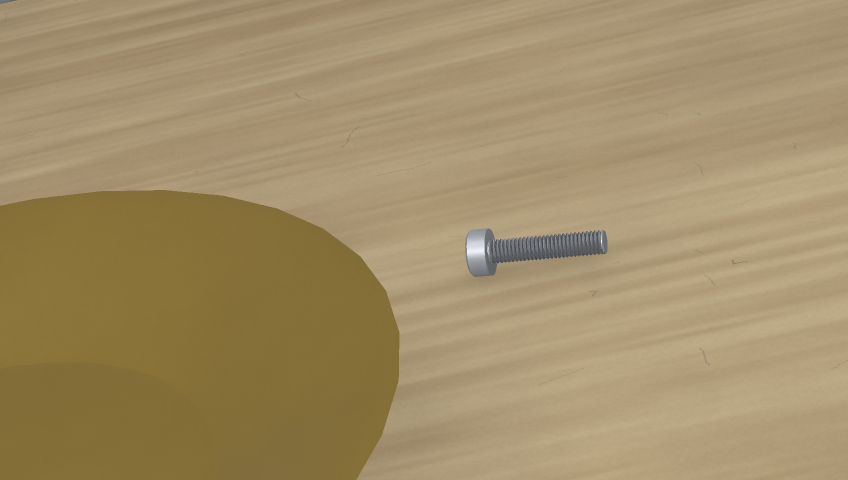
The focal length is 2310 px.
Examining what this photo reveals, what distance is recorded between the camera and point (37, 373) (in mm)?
463

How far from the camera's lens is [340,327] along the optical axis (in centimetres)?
42.6

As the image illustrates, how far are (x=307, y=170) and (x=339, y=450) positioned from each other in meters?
0.141

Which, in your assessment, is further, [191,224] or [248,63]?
[248,63]

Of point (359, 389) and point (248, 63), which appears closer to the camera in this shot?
point (359, 389)

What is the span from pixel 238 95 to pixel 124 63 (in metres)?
0.046

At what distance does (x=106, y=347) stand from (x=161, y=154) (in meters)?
0.092

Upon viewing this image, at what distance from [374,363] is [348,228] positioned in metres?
0.090

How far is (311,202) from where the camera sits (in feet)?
1.666

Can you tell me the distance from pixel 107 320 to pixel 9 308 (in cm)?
2.4

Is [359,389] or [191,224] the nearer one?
[359,389]

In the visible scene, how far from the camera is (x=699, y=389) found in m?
0.414

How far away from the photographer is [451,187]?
0.499m

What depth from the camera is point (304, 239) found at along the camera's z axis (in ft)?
1.482

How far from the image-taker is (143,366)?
45.5cm

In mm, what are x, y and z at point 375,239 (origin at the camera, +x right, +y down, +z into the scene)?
(-10, 0, 487)

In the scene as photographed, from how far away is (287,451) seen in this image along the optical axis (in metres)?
0.406

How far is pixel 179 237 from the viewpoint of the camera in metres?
0.471

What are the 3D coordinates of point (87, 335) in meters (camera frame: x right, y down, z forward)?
(-0.068, 0.019, 0.467)

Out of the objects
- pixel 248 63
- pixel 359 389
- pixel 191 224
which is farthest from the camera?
pixel 248 63

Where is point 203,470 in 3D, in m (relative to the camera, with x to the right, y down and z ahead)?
(-0.040, 0.042, 0.420)

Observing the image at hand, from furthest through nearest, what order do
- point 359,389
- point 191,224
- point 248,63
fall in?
point 248,63, point 191,224, point 359,389

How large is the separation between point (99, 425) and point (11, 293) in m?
0.050
